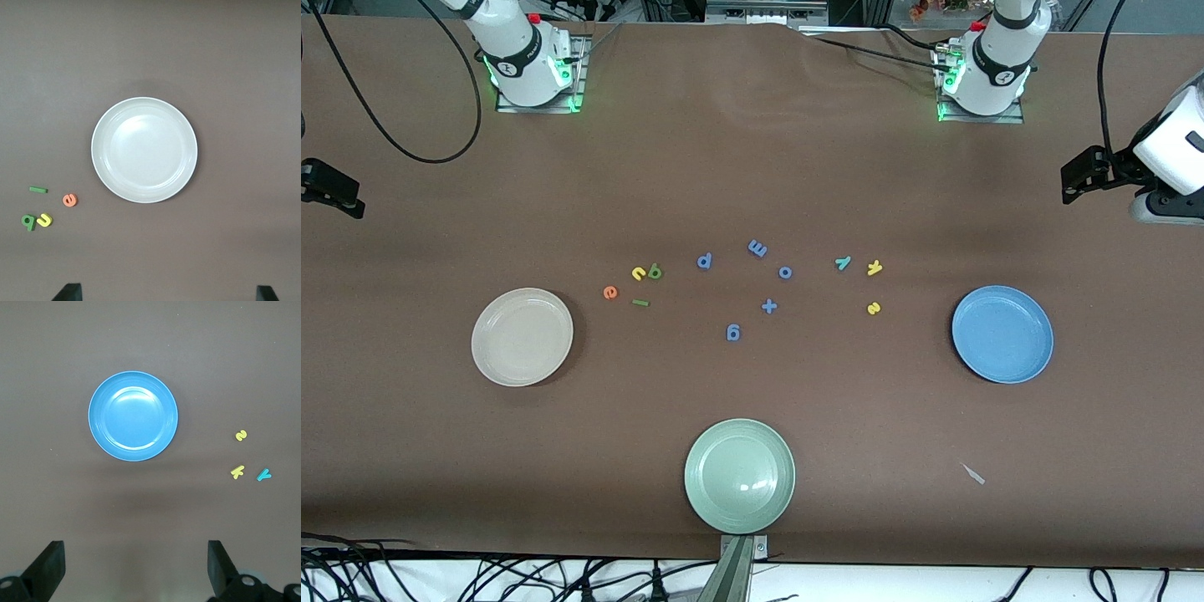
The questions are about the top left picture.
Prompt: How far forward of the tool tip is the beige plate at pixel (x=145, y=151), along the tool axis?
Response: 42.3 cm

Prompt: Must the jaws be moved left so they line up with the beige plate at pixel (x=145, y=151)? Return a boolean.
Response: true

